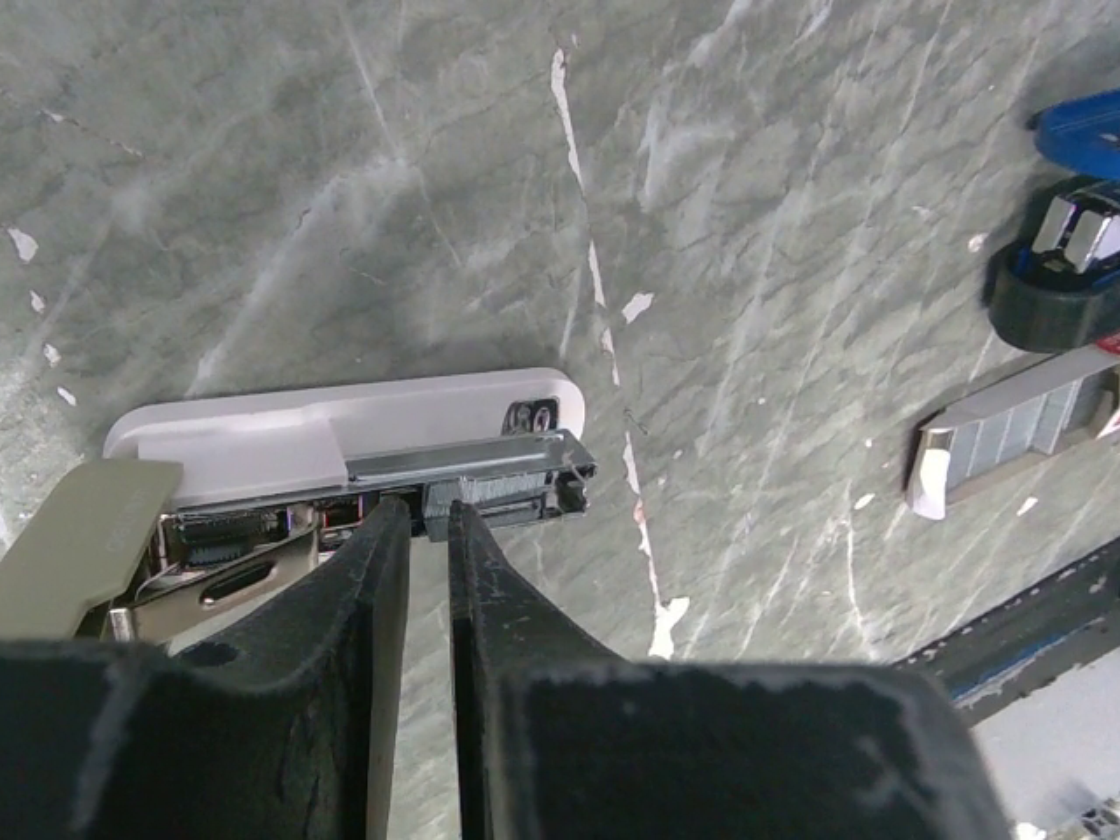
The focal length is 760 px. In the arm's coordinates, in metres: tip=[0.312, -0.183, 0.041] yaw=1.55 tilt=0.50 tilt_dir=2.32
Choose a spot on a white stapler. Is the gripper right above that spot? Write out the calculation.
White stapler: pixel (333, 420)
Where the gripper would land: (409, 479)
Offset right in the image ≈ -0.013 m
Offset up in the image ≈ 0.011 m
Image right, in the arm's axes = (cos(yaw), sin(yaw)) = (cos(1.55), sin(1.55)) = (0.021, 1.000)
Image up, in the arm's axes = (-sin(yaw), cos(yaw)) = (-1.000, 0.021)
Move = offset right * image right + offset up * image up = -0.013 * (0.021, 1.000) + 0.011 * (-1.000, 0.021) = (-0.011, -0.013) m
Goal = tip + move = (0.312, -0.183) + (-0.011, -0.013) = (0.301, -0.196) m
Length of the move = sqrt((-0.011)^2 + (-0.013)^2) = 0.017 m
Lined up (within 0.02 m)? 0.017 < 0.02, so yes
